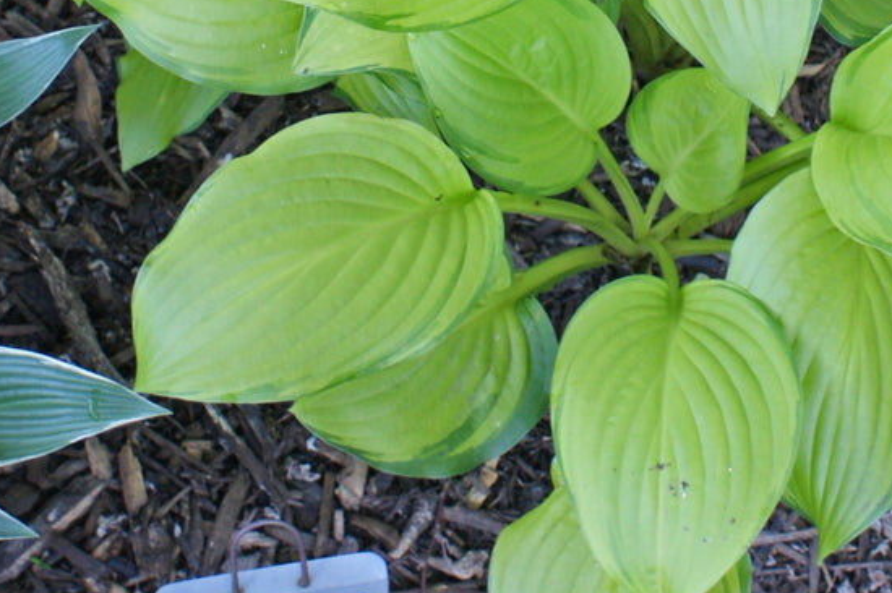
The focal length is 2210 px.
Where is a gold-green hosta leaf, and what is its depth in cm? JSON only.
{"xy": [844, 357], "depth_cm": 83.1}
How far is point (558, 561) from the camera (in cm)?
83.7
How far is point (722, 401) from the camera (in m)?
0.795
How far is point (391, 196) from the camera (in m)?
0.818
